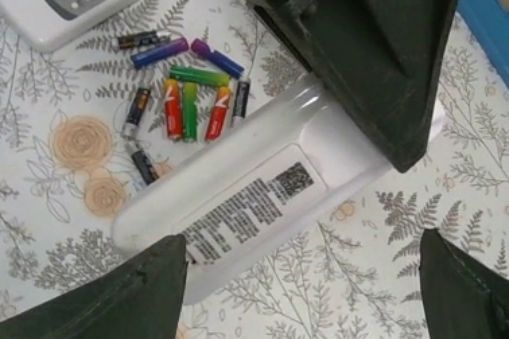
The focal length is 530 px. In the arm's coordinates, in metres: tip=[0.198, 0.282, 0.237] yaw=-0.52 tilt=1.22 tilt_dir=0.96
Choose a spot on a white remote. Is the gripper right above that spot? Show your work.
White remote: pixel (54, 4)
Going straight down, the gripper lands at: (225, 311)
Gap right in the image ≈ -0.132 m
Gap up in the image ≈ 0.203 m
Image right, in the arm's axes = (cos(yaw), sin(yaw)) = (cos(-0.52), sin(-0.52)) = (0.868, -0.497)
Image up, in the arm's axes = (-sin(yaw), cos(yaw)) = (0.497, 0.868)
Move = gap right * image right + gap up * image up = -0.132 * (0.868, -0.497) + 0.203 * (0.497, 0.868) = (-0.014, 0.242) m
Target = tip + move = (0.198, 0.282) + (-0.014, 0.242) = (0.184, 0.524) m
Distance to move = sqrt((-0.014)^2 + 0.242^2) = 0.242 m
Lined up (within 0.02 m)? 0.242 >= 0.02, so no
